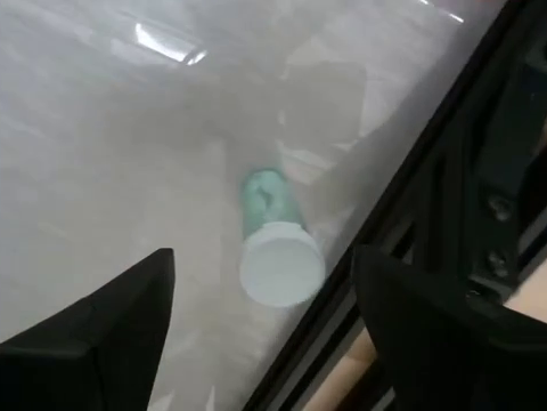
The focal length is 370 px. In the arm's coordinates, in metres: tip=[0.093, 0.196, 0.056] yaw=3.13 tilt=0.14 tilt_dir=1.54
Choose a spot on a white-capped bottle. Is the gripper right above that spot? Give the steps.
White-capped bottle: pixel (275, 247)
Spot straight below the gripper: (272, 266)
Error right in the picture ≈ 0.001 m
Error up in the picture ≈ 0.009 m
Picture right, in the arm's axes = (cos(yaw), sin(yaw)) = (cos(3.13), sin(3.13)) = (-1.000, 0.012)
Picture up, in the arm's axes = (-sin(yaw), cos(yaw)) = (-0.012, -1.000)
Move = error right × picture right + error up × picture up = 0.001 × (-1.000, 0.012) + 0.009 × (-0.012, -1.000) = (-0.001, -0.009) m
Goal = tip + move = (0.093, 0.196) + (-0.001, -0.009) = (0.092, 0.187) m
Distance to move = √((-0.001)² + (-0.009)²) = 0.009 m
Lined up (within 0.02 m)? 0.009 < 0.02, so yes
